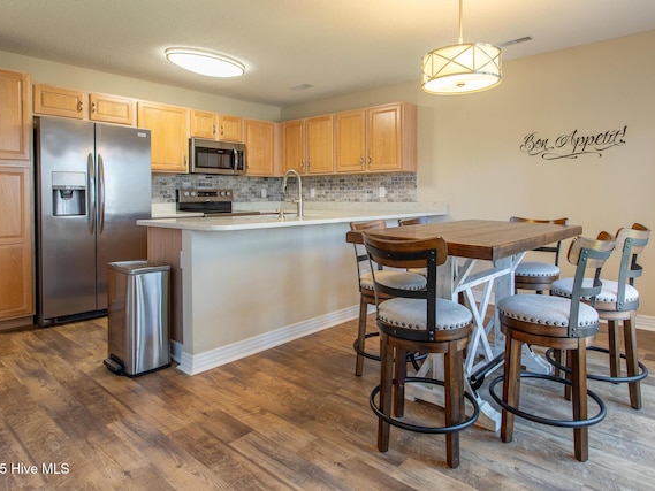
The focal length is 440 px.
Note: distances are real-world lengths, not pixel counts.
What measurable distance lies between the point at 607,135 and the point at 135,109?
440 cm

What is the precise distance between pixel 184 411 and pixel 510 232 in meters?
1.87

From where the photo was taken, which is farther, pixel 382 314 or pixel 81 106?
pixel 81 106

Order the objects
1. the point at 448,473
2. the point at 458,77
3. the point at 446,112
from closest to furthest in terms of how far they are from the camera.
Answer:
the point at 448,473 → the point at 458,77 → the point at 446,112

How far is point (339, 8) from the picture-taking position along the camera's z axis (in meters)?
3.04

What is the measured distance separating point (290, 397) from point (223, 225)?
1.04 meters

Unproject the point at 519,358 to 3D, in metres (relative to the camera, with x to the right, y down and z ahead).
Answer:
(0.82, 0.48, 1.88)

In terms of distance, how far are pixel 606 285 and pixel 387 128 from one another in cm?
308

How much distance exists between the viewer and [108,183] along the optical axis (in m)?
3.97

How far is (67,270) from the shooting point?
3800 mm

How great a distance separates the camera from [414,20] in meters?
3.22

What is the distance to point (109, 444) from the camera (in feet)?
6.31

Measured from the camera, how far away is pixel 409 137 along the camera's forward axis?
15.7 ft

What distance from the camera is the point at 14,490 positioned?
1.63m

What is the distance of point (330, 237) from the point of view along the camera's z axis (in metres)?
3.69

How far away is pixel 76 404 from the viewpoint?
2307 mm

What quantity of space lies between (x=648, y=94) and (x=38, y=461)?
15.0ft

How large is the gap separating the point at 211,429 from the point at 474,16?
315 centimetres

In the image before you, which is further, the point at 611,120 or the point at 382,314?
the point at 611,120

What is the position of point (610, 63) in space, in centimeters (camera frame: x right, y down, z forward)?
(235, -151, 365)

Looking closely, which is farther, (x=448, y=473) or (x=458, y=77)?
(x=458, y=77)

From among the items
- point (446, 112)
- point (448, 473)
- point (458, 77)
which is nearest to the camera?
point (448, 473)

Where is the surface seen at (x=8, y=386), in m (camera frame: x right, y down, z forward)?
(-1.79, 0.80, 2.52)
